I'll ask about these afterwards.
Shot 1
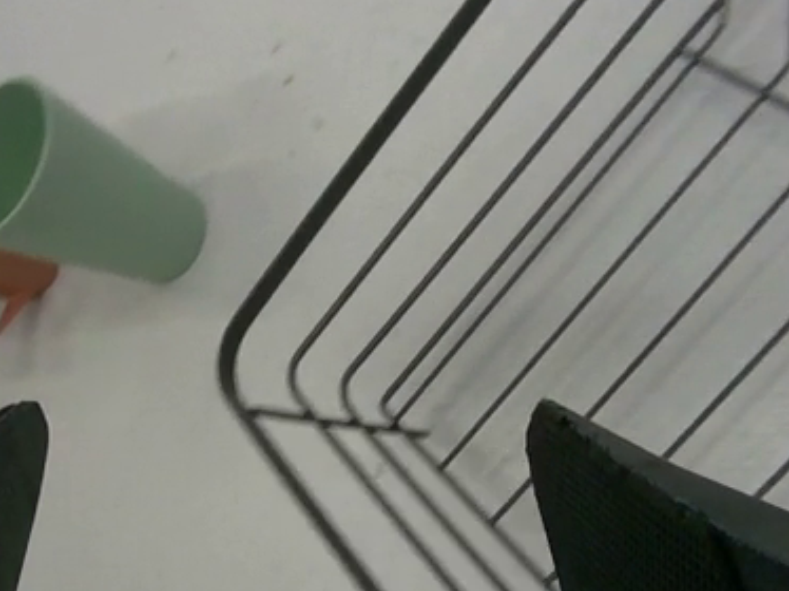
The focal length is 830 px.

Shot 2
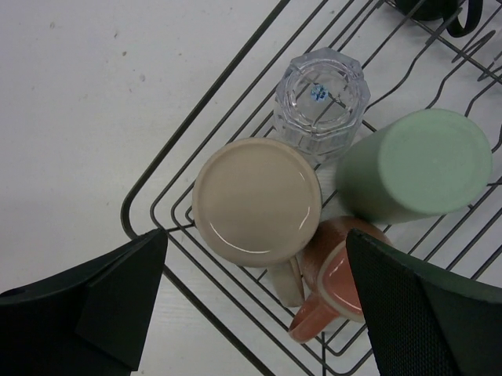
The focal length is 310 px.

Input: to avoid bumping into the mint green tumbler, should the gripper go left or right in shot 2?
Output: left
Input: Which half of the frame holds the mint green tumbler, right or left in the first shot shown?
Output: left
